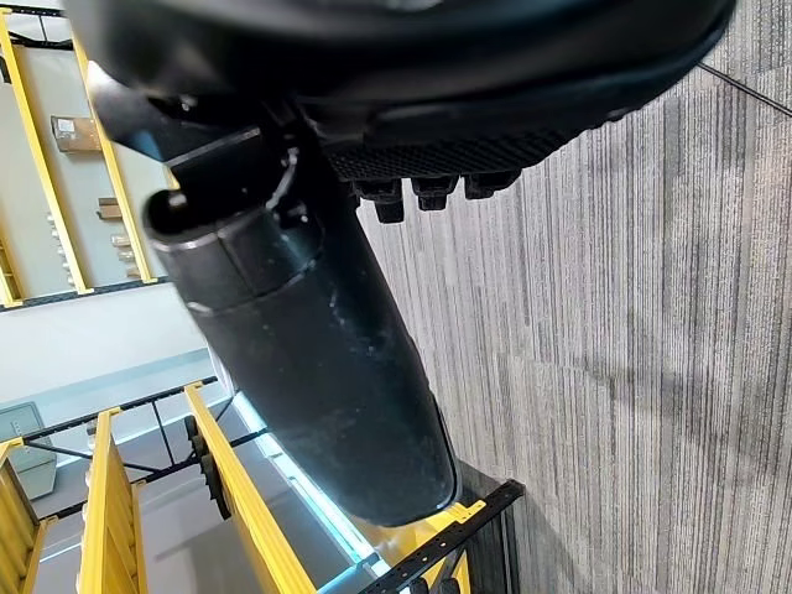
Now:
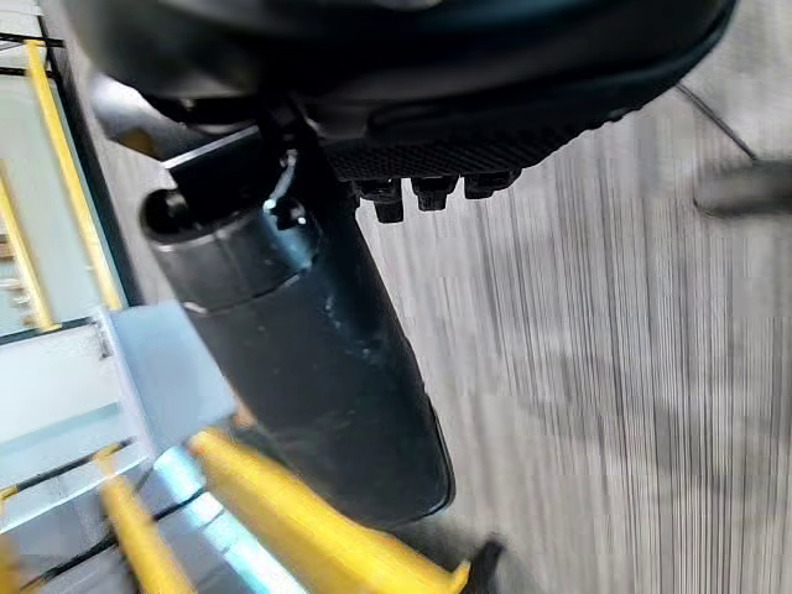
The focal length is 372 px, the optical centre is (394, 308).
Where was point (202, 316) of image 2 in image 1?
on the gripper
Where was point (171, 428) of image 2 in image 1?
hidden
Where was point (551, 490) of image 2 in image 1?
[566, 445]
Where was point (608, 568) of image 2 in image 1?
[612, 517]
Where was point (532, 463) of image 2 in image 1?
[551, 420]
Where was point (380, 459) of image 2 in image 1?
on the gripper
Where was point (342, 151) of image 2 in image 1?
on the gripper
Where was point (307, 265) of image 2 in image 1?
on the gripper
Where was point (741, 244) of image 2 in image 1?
[750, 228]
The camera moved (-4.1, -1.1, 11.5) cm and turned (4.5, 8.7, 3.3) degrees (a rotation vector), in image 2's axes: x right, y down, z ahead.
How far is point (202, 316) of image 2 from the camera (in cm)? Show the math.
Same point in image 1: it moves with the camera, so can't triangulate
Estimated depth ~ 6.3 cm
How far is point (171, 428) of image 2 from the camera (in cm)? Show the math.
Same point in image 1: hidden, so can't triangulate
Estimated depth ~ 126.0 cm
